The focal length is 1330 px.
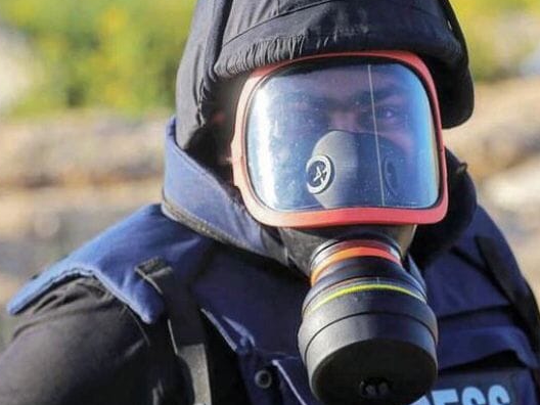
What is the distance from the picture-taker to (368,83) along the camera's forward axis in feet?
6.32

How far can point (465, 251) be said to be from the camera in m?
2.27

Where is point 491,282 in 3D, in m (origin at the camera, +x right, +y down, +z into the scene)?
(0.38, 0.14, 2.26)

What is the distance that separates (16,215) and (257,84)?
529cm

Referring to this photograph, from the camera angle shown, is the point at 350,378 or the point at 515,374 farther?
the point at 515,374

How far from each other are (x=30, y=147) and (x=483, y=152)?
3.06 metres

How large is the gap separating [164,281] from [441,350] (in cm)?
48

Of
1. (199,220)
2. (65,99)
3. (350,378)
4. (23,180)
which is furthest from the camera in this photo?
(65,99)

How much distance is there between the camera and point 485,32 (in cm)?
1217

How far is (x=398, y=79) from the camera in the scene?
1.94 meters

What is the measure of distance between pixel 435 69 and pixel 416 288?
53cm

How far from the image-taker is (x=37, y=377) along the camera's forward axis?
1804 mm

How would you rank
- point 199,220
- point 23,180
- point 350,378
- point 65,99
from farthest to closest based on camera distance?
point 65,99 → point 23,180 → point 199,220 → point 350,378

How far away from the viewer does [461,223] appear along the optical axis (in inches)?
84.4

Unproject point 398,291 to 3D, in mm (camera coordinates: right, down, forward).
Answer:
(167, 116, 1723)

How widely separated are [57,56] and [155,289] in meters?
8.31

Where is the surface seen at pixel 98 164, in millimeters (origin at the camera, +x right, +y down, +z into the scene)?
(-1039, -235, 8148)

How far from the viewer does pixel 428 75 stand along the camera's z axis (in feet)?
6.55

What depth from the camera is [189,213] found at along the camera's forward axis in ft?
6.72

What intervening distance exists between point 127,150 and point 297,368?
647 centimetres

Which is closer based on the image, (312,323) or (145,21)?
(312,323)

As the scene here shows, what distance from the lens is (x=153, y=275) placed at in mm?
1889

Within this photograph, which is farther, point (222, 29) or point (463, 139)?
point (463, 139)
